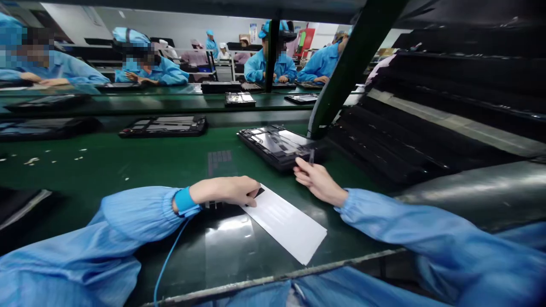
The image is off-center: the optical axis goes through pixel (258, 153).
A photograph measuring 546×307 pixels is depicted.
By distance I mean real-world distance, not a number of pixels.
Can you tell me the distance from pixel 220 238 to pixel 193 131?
396 millimetres

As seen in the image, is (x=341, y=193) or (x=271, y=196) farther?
(x=271, y=196)

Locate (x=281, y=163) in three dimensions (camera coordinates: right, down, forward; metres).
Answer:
(0.047, 0.027, 0.275)

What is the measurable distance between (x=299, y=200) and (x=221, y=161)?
0.224 meters

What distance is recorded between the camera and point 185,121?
50.1 centimetres

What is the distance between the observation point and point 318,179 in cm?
24.8

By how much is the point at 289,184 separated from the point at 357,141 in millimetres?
219

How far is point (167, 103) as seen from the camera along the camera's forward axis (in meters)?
1.163

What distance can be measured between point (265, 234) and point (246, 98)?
31.41 inches

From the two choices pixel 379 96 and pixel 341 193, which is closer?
pixel 341 193

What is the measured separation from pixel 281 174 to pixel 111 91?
4.593 ft

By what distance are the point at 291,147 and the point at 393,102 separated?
222 millimetres

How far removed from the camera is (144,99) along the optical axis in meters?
1.098

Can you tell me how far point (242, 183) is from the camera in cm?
20.7

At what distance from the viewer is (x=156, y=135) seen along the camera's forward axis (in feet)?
1.353

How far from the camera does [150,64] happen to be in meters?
0.946

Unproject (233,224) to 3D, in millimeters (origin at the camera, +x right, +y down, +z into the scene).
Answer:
(-43, 159, 225)

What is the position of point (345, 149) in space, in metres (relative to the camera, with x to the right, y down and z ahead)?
(0.243, -0.018, 0.371)

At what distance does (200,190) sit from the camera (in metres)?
0.177

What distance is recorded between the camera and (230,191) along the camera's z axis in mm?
185
